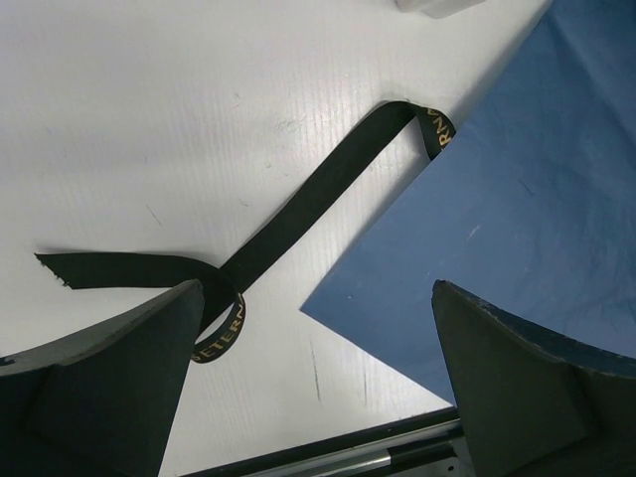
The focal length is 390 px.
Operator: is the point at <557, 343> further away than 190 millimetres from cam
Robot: No
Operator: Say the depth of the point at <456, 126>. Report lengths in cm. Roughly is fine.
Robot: The depth of the point at <456, 126> is 27 centimetres.
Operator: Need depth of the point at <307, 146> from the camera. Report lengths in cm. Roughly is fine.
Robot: The estimated depth of the point at <307, 146> from the camera is 25 centimetres.
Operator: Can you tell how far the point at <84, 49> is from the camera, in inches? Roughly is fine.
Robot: The point at <84, 49> lies at roughly 8 inches from the camera.
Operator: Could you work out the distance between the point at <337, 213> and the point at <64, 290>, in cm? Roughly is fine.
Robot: The estimated distance from the point at <64, 290> to the point at <337, 213> is 19 centimetres.
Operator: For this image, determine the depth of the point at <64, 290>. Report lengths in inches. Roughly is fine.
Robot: Measured from the camera, the point at <64, 290> is 10 inches away.
